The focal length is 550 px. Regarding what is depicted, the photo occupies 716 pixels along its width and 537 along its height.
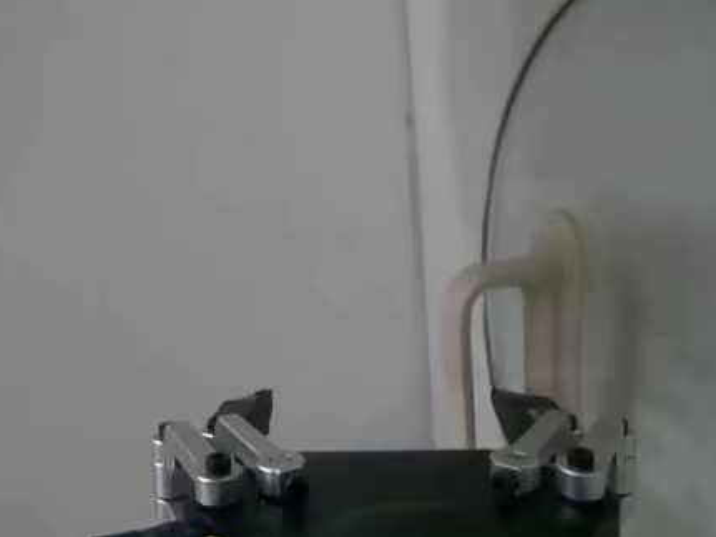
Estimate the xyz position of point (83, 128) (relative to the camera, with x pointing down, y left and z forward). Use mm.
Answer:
(-124, 244, 482)

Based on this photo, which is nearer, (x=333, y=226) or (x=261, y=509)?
(x=261, y=509)

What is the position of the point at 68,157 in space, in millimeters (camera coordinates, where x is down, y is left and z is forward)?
(-99, 259, 483)

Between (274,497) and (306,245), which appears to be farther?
(306,245)

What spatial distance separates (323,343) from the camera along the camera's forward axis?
1.761 ft

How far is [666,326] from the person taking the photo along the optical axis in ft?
0.60

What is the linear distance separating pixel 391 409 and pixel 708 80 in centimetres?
45.0

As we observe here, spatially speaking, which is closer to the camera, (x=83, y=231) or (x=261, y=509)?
(x=261, y=509)

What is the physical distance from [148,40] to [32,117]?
0.402 ft

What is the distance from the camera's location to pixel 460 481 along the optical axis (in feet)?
0.53

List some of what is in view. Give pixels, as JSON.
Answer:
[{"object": "lid handle", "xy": [532, 316]}]

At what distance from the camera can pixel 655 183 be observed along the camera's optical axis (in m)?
0.18

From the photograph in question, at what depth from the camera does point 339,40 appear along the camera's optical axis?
0.50 metres

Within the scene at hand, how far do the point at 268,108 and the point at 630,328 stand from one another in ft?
1.26

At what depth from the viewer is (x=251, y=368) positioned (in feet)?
1.74

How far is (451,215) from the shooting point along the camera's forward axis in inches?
16.51

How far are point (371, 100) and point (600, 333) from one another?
1.143 feet

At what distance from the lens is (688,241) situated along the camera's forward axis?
171mm
